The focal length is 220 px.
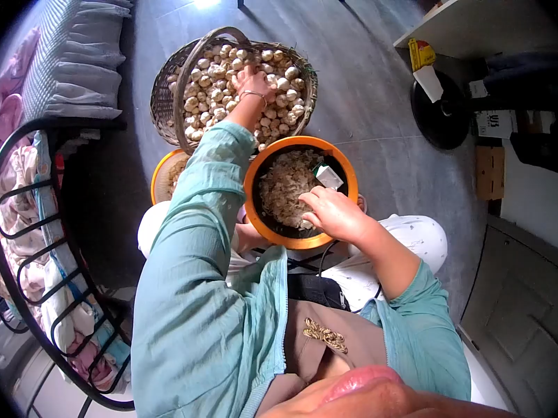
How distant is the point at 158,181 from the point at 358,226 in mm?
633

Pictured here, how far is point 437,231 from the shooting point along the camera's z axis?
0.339 metres

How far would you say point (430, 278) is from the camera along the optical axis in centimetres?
29.9

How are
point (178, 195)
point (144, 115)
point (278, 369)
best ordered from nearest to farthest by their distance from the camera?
point (278, 369) → point (178, 195) → point (144, 115)

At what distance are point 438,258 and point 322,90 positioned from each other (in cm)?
62.5

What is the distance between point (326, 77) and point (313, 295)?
2.236 ft

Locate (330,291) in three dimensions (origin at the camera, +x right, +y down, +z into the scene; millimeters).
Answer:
(102, 167, 403)

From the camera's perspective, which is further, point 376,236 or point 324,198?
point 324,198

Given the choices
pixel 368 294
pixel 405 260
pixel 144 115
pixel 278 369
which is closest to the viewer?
pixel 278 369

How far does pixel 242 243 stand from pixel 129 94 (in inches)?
31.60

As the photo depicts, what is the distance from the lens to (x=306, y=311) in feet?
0.852

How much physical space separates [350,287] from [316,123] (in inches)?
21.01

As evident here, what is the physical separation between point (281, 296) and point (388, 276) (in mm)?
197

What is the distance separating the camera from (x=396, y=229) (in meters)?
0.394

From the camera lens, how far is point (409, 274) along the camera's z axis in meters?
0.310

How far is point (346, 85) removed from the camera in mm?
641

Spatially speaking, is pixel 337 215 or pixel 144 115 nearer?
pixel 337 215

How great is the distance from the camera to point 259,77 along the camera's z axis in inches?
18.70

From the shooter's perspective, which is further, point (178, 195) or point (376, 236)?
point (376, 236)

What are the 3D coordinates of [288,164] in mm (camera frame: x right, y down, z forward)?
(24, -119, 558)

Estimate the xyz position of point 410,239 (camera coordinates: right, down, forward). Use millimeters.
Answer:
(257, 59, 359)

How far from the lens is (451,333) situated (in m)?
0.197

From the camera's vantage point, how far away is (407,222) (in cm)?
39.1
